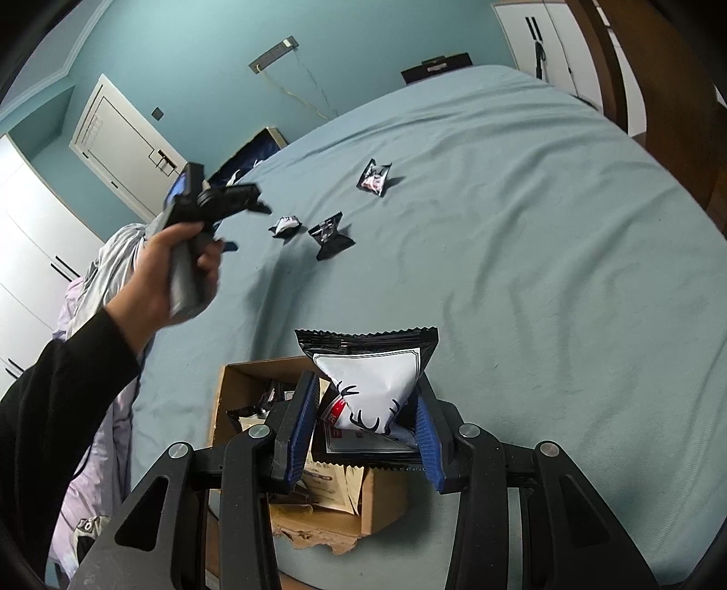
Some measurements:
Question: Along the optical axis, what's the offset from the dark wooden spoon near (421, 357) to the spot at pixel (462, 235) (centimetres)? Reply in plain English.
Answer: I'd need a view that shows the dark wooden spoon, and this one doesn't.

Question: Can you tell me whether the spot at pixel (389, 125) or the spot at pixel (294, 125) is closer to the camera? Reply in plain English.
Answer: Should be the spot at pixel (389, 125).

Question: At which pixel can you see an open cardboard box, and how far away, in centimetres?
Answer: (227, 395), 25.3 cm

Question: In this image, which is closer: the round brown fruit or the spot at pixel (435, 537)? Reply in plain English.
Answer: I can't see the round brown fruit here.

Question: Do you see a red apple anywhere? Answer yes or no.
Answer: No

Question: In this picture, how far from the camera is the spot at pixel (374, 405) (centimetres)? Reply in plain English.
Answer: That's 9.6 cm.

